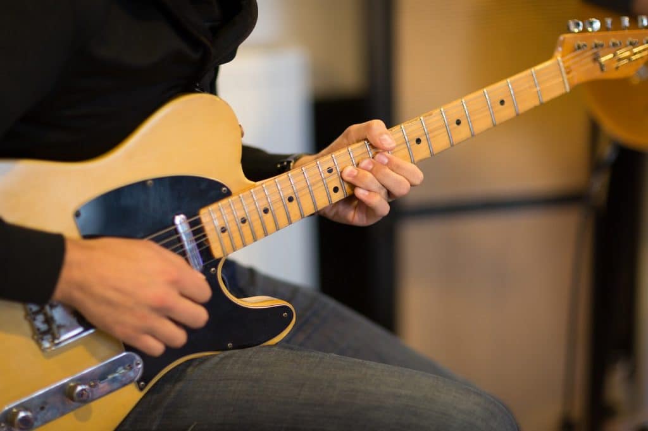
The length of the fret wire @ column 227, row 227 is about 56 mm.
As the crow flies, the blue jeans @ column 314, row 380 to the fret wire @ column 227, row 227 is 191 mm.
